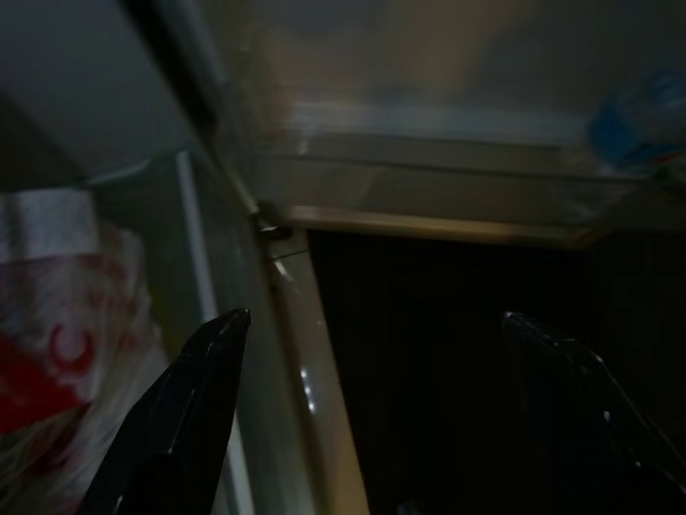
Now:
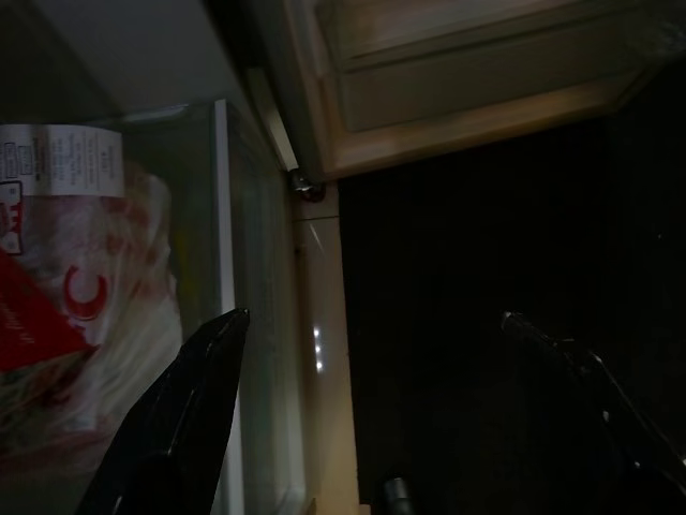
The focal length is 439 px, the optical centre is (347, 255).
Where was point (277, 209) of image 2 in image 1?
[248, 252]
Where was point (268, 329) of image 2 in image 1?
[256, 369]
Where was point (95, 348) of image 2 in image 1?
[89, 403]
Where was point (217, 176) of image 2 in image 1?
[188, 223]
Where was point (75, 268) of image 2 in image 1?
[60, 327]
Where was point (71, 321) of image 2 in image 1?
[61, 380]
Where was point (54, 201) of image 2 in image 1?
[31, 264]
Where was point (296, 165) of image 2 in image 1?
[261, 207]
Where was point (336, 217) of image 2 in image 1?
[306, 252]
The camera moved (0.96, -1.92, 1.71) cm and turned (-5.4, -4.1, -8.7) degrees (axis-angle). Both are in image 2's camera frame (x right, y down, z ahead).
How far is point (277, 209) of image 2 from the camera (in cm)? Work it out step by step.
In image 1: (248, 252)
Lens distortion: small
Without the rotation = (248, 252) rotated by (5.4, 4.1, 8.7) degrees = (285, 198)
Parallax in y = 198 - 209 = -11 px
Pixels from centre = 198 - 255 = -57 px
Depth = (focal length · move down - pixels from centre · move ahead) / parallax = (439 · (-1.92) - (-57) · 1.71) / (-11) = (-842.88 - (-97.47)) / (-11) = -745.41 / (-11) = 67.8 cm
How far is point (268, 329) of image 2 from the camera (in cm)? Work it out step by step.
In image 1: (256, 369)
Lens distortion: small
Without the rotation = (256, 369) rotated by (5.4, 4.1, 8.7) degrees = (277, 313)
Parallax in y = 313 - 329 = -16 px
Pixels from centre = 313 - 255 = 58 px
Depth = (focal length · move down - pixels from centre · move ahead) / parallax = (439 · (-1.92) - 58 · 1.71) / (-16) = (-842.88 - 99.18) / (-16) = -942.06 / (-16) = 58.9 cm
